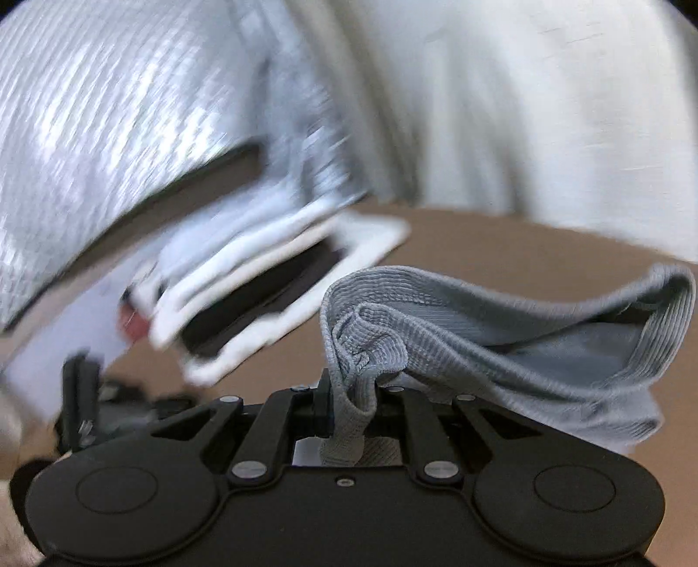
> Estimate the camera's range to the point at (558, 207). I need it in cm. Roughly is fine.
59 cm.
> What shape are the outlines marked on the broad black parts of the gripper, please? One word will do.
Round
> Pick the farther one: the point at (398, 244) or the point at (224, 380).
The point at (398, 244).
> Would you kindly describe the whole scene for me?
A black two-fingered gripper is holding up a bunched piece of grey knit fabric above a brown surface. Behind it on the left is a stack of folded white and dark cloths, with a shiny silvery quilted material above. Pale draped material hangs across the back, and another black device is partly visible at the lower left.
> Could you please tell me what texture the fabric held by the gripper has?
A ribbed, waffle-like knit
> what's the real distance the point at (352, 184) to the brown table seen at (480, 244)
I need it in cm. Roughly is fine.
84 cm.
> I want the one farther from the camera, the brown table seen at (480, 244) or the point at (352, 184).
The point at (352, 184).
